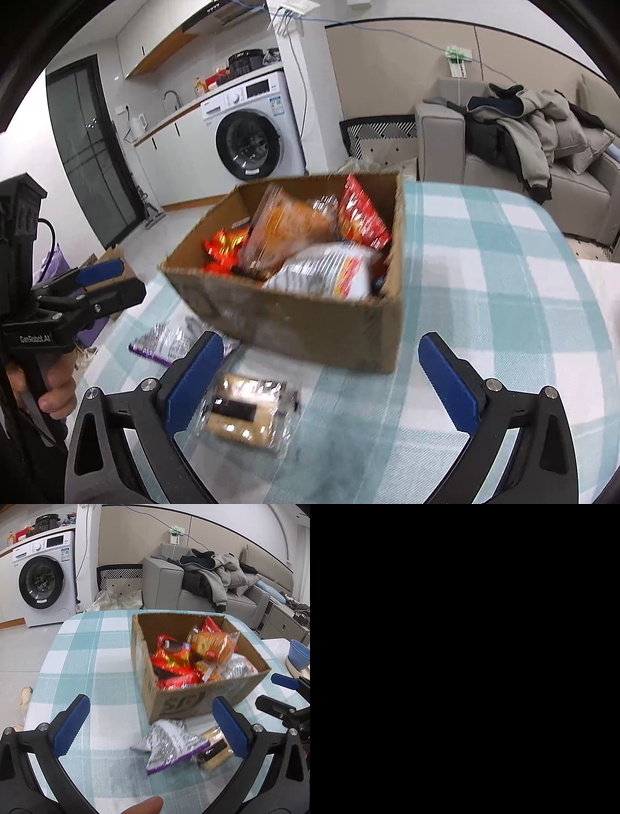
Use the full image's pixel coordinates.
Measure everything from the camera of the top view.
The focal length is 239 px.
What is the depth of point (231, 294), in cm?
17.7
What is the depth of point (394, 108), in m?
1.64
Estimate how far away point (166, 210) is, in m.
2.54
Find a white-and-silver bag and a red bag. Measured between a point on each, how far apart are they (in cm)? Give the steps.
White-and-silver bag: pixel (329, 271), depth ≈ 17.3 cm
Red bag: pixel (363, 217), depth ≈ 24.0 cm
Difference in the image plane ≈ 6.6 cm
Depth difference = 24.0 - 17.3 = 6.7 cm
Total distance = √(difference in the image plane² + depth difference²) = √(6.6² + 6.7²) = 9.4 cm
